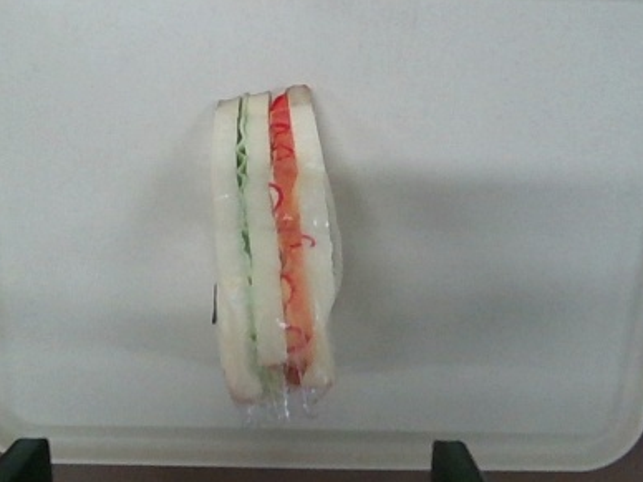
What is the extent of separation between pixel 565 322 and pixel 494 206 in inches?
3.13

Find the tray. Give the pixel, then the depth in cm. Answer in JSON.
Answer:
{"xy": [507, 52], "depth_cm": 31.4}

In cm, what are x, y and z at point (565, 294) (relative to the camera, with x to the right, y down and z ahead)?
(13.2, 2.9, 35.2)

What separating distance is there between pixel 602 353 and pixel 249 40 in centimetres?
25.5

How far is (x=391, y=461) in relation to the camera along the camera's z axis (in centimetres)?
37.7

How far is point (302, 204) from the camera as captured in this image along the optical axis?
0.907 feet

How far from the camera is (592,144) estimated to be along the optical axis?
12.95 inches

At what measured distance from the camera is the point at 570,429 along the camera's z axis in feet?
1.240

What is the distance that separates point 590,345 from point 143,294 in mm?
248

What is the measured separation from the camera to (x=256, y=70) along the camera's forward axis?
1.023ft

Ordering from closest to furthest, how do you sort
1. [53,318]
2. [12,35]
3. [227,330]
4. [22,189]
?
[227,330]
[12,35]
[22,189]
[53,318]

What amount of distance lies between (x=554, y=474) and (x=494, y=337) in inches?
3.92

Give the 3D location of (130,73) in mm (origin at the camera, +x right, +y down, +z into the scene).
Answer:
(-94, -82, 310)

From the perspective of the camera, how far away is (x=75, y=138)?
31.7 centimetres

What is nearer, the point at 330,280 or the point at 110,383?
the point at 330,280

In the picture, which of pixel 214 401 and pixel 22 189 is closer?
pixel 22 189

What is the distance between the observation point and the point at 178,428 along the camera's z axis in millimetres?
366

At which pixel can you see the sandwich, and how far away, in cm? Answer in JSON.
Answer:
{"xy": [275, 252], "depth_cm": 26.4}

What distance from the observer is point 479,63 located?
315mm
